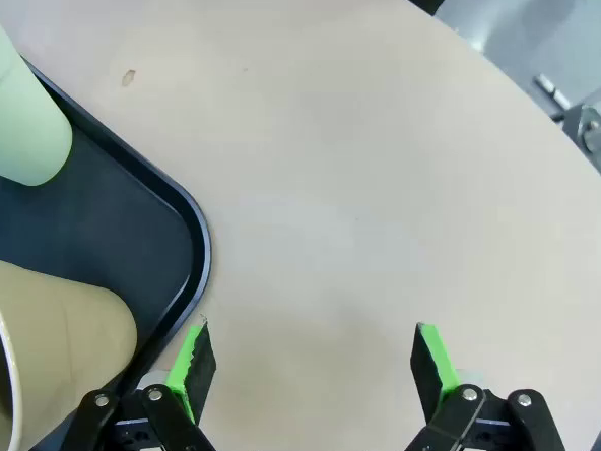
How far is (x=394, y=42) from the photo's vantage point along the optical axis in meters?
0.30

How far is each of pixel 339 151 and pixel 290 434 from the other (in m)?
0.21

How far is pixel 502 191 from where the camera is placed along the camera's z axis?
0.936 ft

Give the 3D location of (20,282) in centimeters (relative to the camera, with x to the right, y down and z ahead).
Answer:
(-10.5, 2.1, 10.8)

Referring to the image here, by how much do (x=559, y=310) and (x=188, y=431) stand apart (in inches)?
13.11

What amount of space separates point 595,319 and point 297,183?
32.7cm

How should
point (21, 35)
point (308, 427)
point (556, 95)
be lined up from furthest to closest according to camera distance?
point (556, 95) → point (21, 35) → point (308, 427)

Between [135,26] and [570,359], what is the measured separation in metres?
0.51

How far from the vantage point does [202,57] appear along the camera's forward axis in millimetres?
272

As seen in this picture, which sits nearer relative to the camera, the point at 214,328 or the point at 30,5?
the point at 214,328

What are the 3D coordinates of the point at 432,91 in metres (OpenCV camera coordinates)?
(0.115, -0.117, 0.293)

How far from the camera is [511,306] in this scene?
0.27 meters

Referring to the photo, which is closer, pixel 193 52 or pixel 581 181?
pixel 193 52

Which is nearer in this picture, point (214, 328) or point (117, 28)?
point (214, 328)

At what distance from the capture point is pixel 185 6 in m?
0.28

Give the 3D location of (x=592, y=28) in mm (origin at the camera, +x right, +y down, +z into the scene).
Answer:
(1971, -1355, 1649)

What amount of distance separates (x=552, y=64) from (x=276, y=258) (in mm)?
2037

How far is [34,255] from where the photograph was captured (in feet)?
0.74

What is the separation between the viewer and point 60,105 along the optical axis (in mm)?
243

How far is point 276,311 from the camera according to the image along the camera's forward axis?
0.25 metres

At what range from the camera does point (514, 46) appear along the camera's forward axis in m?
1.47

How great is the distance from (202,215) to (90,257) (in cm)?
8.8

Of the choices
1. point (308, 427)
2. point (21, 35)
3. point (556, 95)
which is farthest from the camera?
point (556, 95)
